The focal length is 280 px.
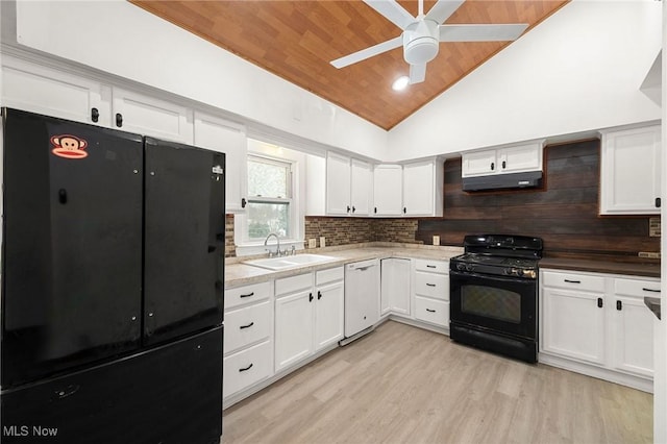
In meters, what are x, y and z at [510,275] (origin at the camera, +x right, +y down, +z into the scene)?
(1.72, 0.52, 2.72)

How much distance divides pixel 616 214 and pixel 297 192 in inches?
124

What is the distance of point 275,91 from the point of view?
2.56 metres

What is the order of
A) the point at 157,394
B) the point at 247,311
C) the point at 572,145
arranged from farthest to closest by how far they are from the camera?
the point at 572,145
the point at 247,311
the point at 157,394

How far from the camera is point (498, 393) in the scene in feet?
7.21

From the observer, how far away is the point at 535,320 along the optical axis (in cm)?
261

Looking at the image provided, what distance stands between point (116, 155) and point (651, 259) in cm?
420

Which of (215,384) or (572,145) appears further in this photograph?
(572,145)

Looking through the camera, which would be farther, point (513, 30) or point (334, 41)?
point (334, 41)

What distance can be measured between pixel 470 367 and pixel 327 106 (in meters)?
3.00

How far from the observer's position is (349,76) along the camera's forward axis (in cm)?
287

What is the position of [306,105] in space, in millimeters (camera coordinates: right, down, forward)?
(-274, -1199, 2891)

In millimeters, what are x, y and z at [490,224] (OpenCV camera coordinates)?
(1964, 33, 3510)

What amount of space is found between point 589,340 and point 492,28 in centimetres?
264

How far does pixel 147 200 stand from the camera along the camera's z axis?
1374 millimetres

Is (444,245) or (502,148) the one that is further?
(444,245)

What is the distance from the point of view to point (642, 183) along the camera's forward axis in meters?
2.40

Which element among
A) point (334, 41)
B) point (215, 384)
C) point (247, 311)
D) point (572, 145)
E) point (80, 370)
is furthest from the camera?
point (572, 145)

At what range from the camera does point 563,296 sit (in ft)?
8.41

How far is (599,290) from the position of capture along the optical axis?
2393 millimetres

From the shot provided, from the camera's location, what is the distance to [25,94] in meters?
1.43

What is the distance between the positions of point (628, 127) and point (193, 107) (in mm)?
3652

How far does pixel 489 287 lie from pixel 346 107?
8.33 feet
